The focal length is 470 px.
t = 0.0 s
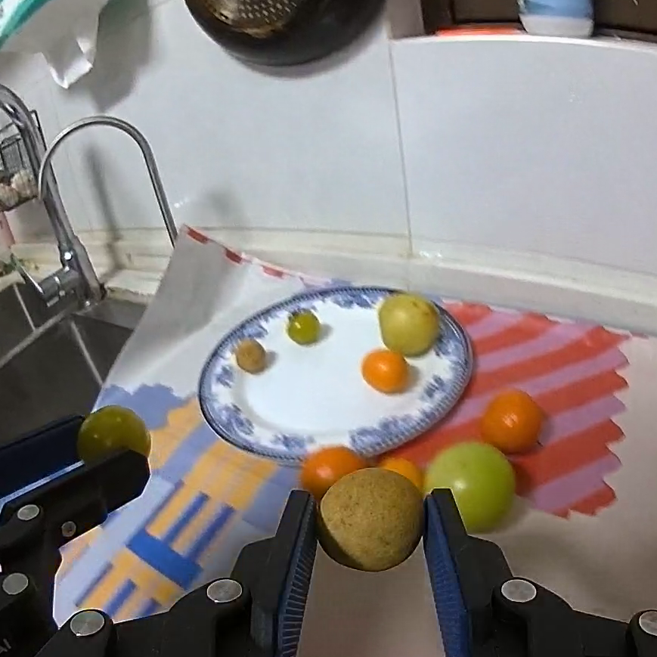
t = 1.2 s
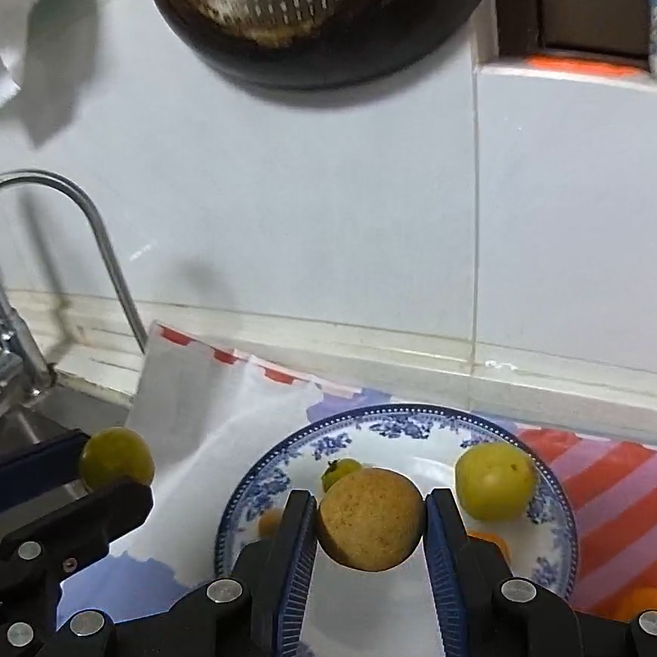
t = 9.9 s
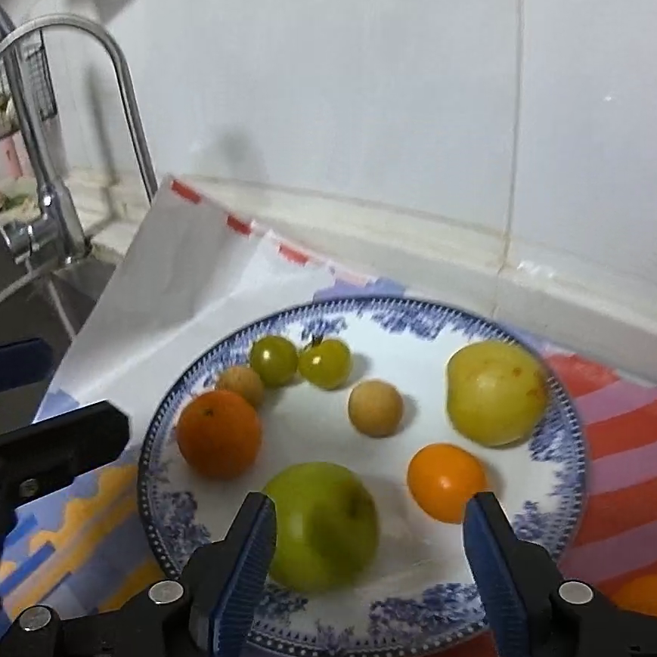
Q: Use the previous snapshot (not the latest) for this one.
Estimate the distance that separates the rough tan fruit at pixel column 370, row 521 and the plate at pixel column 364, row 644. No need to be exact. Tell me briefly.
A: Roughly 159 millimeters in a straight line.
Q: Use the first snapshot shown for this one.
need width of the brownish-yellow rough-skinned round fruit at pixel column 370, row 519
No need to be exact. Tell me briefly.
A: Around 25 millimeters across.
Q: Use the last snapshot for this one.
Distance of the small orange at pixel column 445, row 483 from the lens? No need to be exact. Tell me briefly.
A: 179 millimeters.
